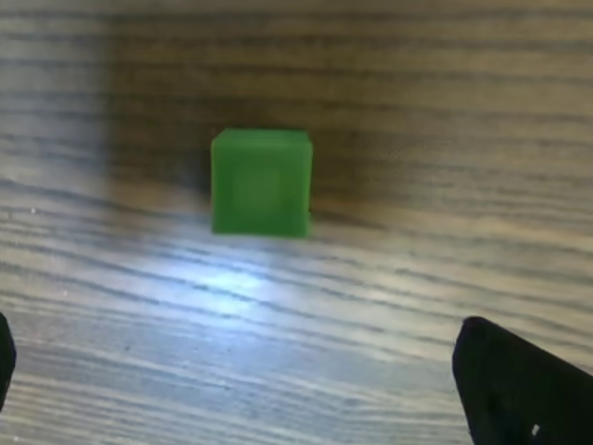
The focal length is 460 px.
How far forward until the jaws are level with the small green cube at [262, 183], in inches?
1.3

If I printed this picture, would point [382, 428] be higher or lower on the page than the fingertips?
lower

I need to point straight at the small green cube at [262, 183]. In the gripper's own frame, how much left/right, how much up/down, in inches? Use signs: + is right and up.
0.3, 0.8

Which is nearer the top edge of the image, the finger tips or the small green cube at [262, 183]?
the small green cube at [262, 183]

